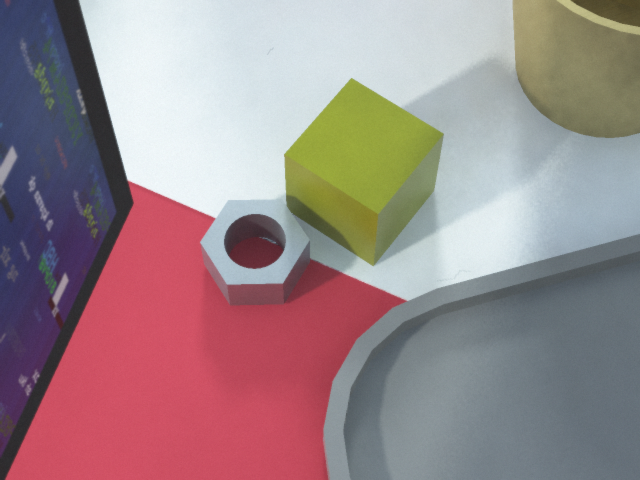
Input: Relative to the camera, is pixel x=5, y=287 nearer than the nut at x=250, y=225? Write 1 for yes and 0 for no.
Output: 1
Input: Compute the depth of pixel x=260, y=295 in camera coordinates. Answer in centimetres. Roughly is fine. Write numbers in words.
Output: forty-one centimetres
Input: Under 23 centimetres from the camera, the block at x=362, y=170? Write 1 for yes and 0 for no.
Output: 0
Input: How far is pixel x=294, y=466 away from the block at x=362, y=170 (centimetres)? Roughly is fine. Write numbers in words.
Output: ten centimetres
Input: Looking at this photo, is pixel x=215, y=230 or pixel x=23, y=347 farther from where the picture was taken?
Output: pixel x=215, y=230
